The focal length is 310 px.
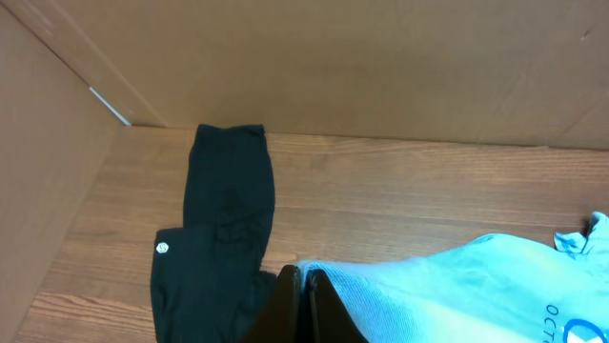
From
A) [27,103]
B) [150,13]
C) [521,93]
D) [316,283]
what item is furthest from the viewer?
[27,103]

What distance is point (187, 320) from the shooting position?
1.604 ft

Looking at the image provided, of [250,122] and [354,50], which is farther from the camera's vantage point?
[250,122]

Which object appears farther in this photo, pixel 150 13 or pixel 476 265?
pixel 476 265

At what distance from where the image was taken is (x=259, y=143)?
65.6cm

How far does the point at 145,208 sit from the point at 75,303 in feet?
0.651

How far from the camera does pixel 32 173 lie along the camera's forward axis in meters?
0.544

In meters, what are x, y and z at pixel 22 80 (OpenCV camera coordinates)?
(-0.473, -0.153, 0.517)

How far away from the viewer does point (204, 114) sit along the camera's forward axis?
0.652m

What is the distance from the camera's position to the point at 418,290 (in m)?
0.491

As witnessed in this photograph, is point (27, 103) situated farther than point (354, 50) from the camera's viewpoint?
Yes

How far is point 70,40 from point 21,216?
1.027ft

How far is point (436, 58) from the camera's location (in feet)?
1.459

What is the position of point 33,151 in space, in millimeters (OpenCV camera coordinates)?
(-477, -36, 543)

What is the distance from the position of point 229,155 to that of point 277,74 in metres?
0.213

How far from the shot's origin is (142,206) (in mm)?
629

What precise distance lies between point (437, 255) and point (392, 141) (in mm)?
239

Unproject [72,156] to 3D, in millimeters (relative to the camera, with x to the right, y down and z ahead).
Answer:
(-464, -30, 617)

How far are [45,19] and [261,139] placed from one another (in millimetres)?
399

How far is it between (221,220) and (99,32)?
0.365 metres

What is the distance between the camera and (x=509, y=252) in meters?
0.505

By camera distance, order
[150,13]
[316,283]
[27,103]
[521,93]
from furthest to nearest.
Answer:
[27,103]
[521,93]
[150,13]
[316,283]

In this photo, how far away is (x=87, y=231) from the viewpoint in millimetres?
616
